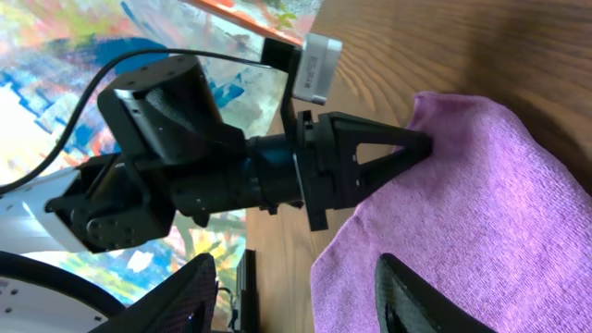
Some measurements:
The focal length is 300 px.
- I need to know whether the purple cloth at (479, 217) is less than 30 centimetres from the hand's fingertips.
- yep
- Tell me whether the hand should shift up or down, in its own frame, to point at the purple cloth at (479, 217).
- down
